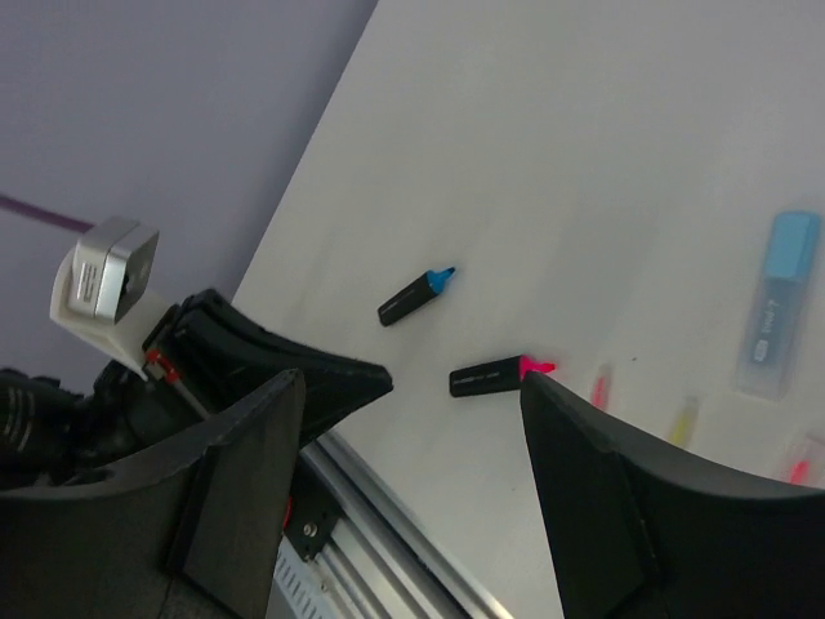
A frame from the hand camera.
Do I correct left or right to get aligned with the blue cap at pixel (794, 232)? Answer in a sentence. Answer: Aligning the TCP with the blue cap at pixel (794, 232) requires a shift to the right.
Is the stubby black-barrelled marker at pixel (431, 284) within a radius of 20 centimetres around the gripper fingertips? True or false? Answer: False
How far must I push the gripper forward so the fingertips line up with the blue cap at pixel (794, 232)? I need it in centimeters. Answer in a sentence. Answer: For the fingertips to be even with the blue cap at pixel (794, 232), the arm must advance 15.1 centimetres.
